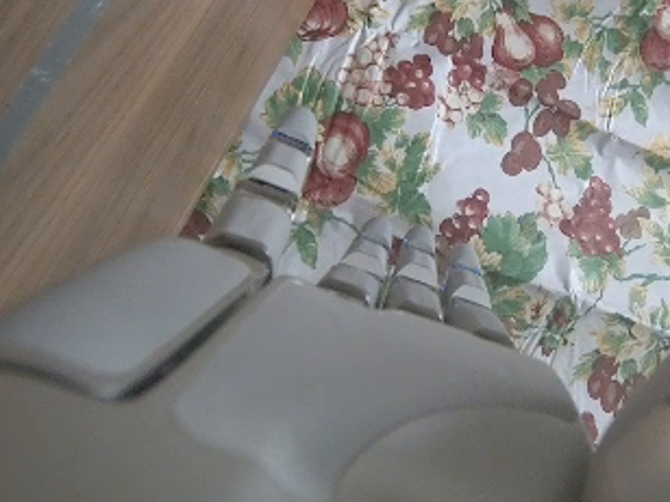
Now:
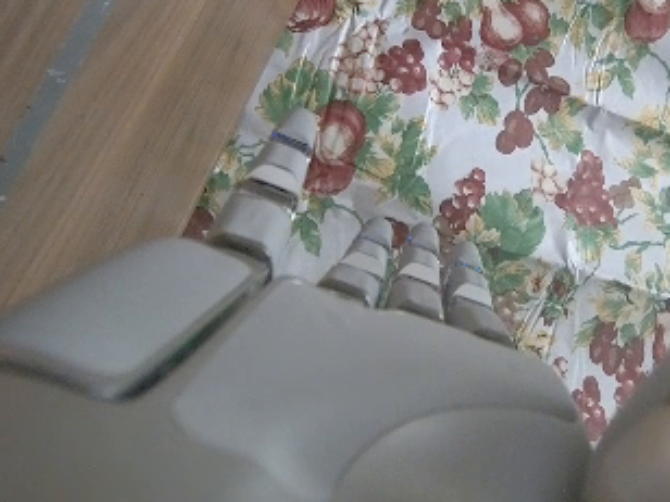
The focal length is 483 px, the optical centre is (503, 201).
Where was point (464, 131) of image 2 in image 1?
[470, 150]
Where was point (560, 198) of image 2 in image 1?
[564, 224]
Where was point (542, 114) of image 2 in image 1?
[551, 136]
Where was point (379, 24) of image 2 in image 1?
[390, 37]
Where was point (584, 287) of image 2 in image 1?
[585, 319]
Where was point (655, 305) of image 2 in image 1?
[659, 342]
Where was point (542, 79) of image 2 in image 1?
[553, 101]
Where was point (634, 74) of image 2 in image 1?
[647, 102]
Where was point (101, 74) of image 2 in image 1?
[91, 76]
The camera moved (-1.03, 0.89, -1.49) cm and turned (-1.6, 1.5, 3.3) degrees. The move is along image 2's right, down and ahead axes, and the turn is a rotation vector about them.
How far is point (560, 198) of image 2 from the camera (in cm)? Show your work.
Match in image 1: (564, 224)
Lens distortion: small
Without the rotation = (564, 224) rotated by (1.6, -1.5, -3.3) degrees = (552, 207)
Parallax in y = 207 - 198 = 9 px, too small to triangulate
Estimated depth ≈ 58.4 cm
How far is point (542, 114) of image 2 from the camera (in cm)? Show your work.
Match in image 1: (551, 136)
Lens distortion: small
Without the rotation = (551, 136) rotated by (1.6, -1.5, -3.3) degrees = (534, 120)
Parallax in x = 534 - 542 = -8 px, too small to triangulate
Estimated depth ≈ 59.5 cm
